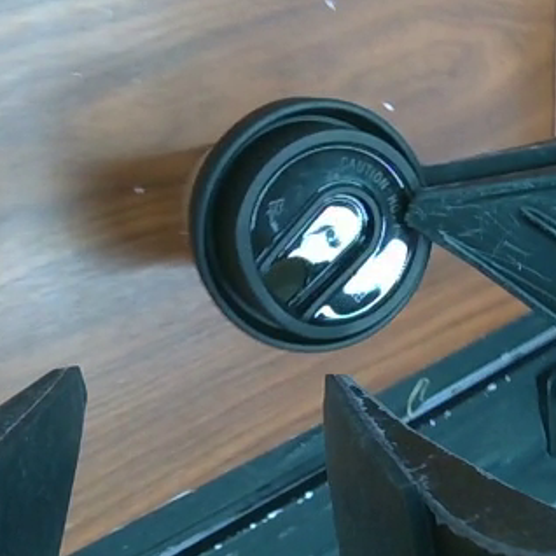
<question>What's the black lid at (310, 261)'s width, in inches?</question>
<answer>Around 2.9 in</answer>
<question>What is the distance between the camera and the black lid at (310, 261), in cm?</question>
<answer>Around 22.7 cm</answer>
